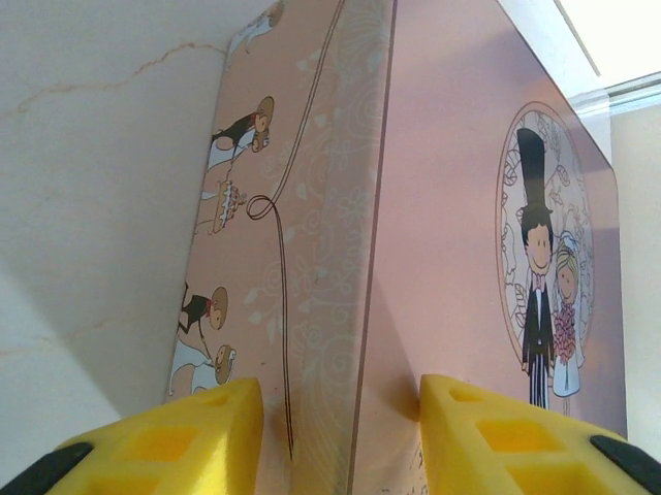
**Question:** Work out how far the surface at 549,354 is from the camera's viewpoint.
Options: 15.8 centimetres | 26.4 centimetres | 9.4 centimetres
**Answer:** 15.8 centimetres

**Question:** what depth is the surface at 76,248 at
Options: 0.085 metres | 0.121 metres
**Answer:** 0.121 metres

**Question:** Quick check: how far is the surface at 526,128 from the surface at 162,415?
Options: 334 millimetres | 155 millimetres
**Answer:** 155 millimetres

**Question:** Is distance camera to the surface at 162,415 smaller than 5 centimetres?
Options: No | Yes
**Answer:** No

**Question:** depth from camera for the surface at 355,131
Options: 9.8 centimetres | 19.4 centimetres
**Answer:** 9.8 centimetres

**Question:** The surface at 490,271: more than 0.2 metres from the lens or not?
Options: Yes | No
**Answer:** No

